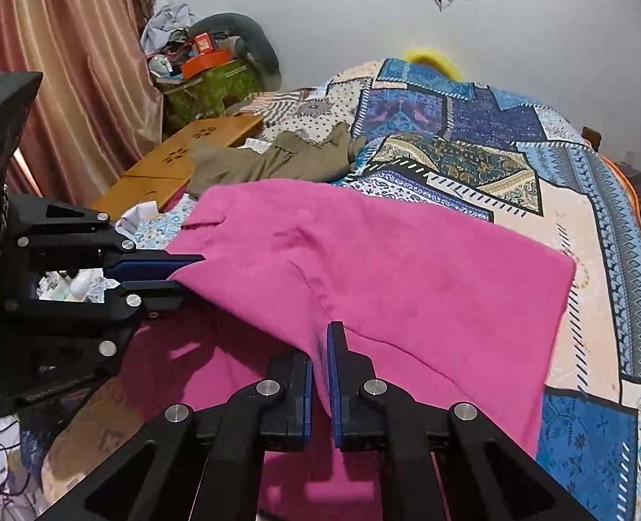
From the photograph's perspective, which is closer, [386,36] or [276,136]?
[276,136]

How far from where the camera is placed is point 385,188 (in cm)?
28.6

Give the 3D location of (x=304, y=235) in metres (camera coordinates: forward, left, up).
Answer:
(0.192, 0.011, 0.017)

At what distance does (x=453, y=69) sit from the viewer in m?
1.086

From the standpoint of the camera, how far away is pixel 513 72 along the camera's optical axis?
938 millimetres

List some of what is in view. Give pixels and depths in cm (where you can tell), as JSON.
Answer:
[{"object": "olive-brown garment", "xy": [273, 156], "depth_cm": 52.2}, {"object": "wooden lap tray", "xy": [183, 151], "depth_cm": 71.4}, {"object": "cluttered green box", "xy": [212, 86], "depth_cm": 123.5}, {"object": "patchwork bedspread", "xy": [489, 137], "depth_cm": 41.8}, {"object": "curtain", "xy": [42, 67]}]

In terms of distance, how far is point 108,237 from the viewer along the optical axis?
122 mm

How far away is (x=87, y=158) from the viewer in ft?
3.622

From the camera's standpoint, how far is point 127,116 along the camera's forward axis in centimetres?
126.1

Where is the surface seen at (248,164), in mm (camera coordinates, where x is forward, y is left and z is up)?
(513, 135, 181)

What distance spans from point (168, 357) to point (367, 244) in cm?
14.2

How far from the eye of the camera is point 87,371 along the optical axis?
75 mm

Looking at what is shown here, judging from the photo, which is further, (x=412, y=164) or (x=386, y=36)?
(x=386, y=36)

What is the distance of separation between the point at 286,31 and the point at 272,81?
1.165ft

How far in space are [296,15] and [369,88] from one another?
3.615ft

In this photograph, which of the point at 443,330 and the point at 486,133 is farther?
the point at 486,133

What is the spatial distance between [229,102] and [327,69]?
62.2 centimetres

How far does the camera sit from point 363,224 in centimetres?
19.7
